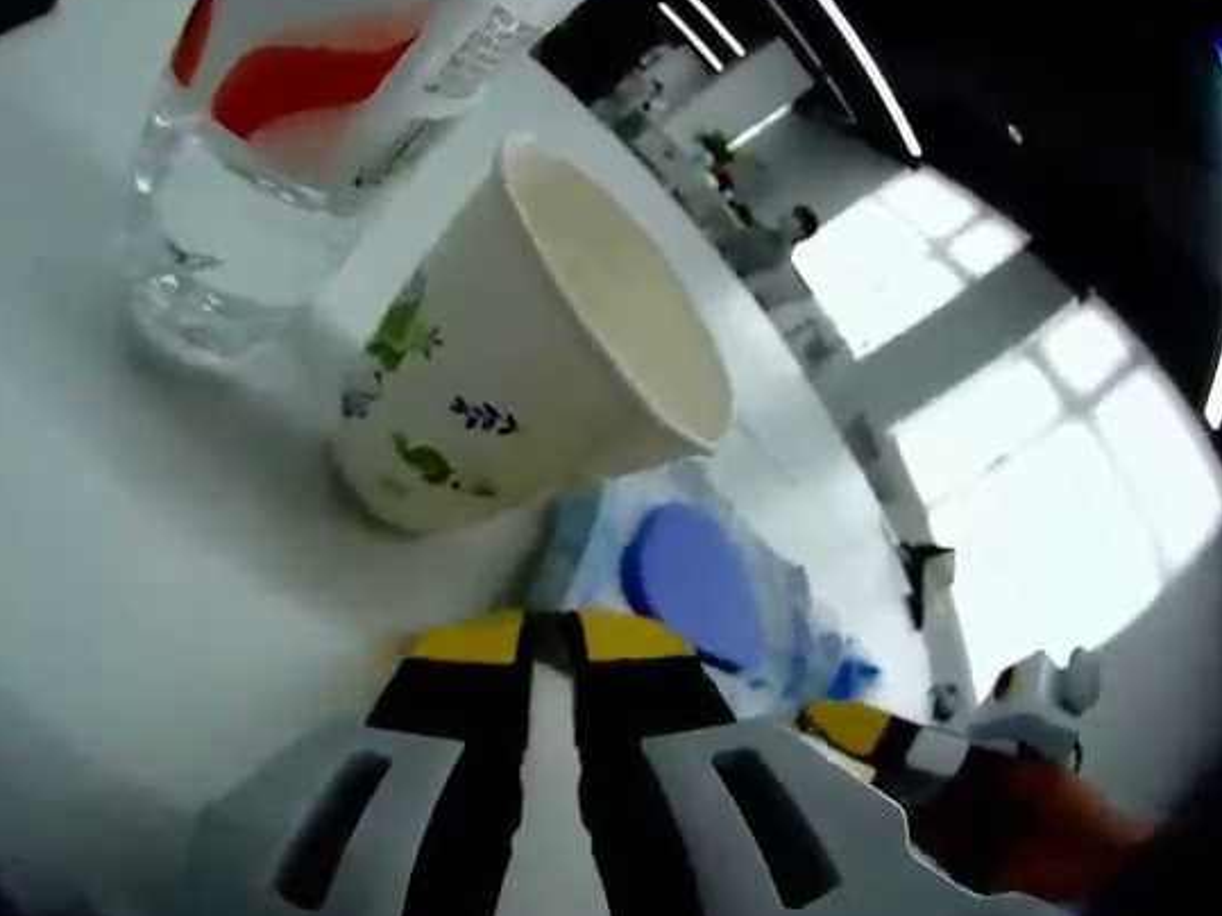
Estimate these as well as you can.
The segment joining the paper cup at column 527, row 345 and the wipes pack at column 701, row 583 has a length of 163 mm.
The object referred to as the paper cup is roughly 85 mm long.
Comparing how far the paper cup and the wipes pack are from the camera, the nearer is the paper cup.
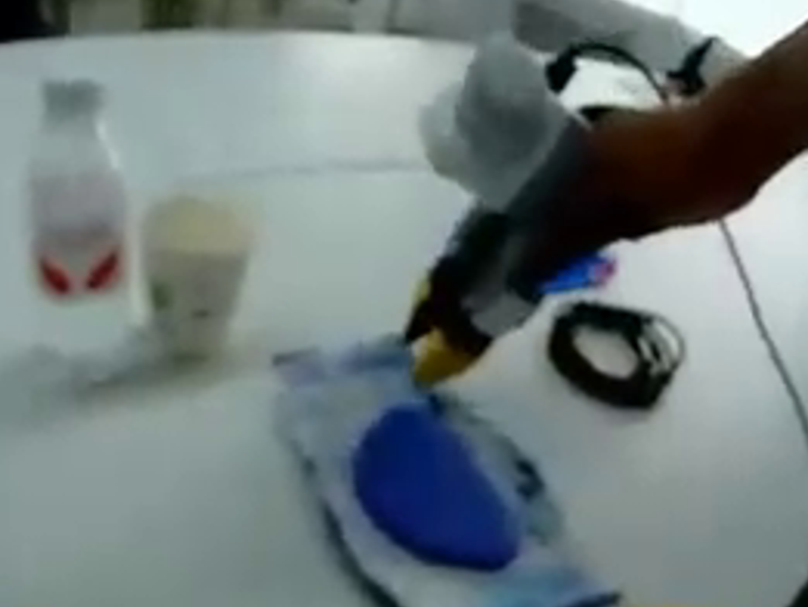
The segment joining the paper cup at column 193, row 270 and the red label at column 69, row 199 has a length of 84 mm.
Comparing how far the paper cup and the red label are from the camera, the nearer is the red label.
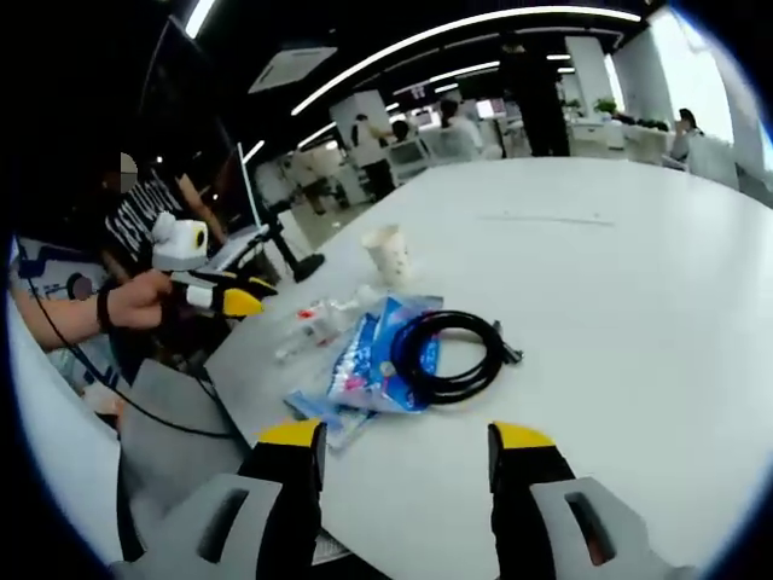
The segment joining the paper cup at column 388, row 253 and the black stand at column 290, row 256 has a length of 538 mm.
Comparing how far the paper cup and the black stand are from the camera, the nearer is the paper cup.
